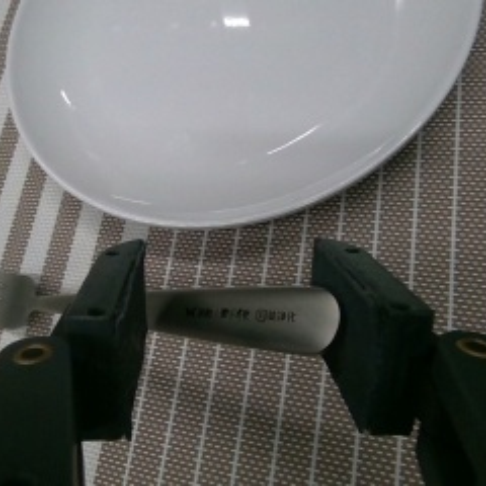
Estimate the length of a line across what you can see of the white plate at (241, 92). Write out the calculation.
True span ~ 17.0 cm
Opposite edges: (13, 114), (430, 114)
Apparent span = 430 - 13 = 417 px
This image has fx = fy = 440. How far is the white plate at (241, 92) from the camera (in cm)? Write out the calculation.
Depth = focal length * true span / apparent span = 440 * 17.0 / 417 = 17.9 cm
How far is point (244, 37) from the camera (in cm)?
19.8
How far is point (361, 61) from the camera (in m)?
0.180
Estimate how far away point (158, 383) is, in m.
0.166
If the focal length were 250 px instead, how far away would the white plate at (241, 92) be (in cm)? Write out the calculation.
Depth = focal length * true span / apparent span = 250 * 17.0 / 417 = 10.2 cm
